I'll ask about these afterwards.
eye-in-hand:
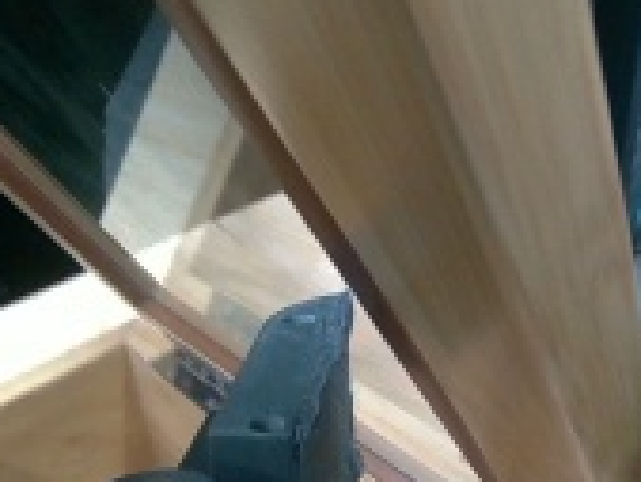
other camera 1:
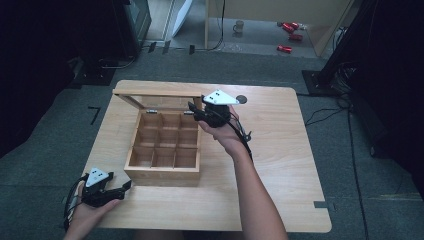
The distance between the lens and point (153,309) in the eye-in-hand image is 31.6cm.
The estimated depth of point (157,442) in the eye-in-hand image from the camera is 32.5cm.
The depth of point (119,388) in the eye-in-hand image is 31.5cm.
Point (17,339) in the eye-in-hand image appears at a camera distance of 44.3cm.
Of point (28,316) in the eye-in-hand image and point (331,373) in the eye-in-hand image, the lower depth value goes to point (331,373) in the eye-in-hand image.
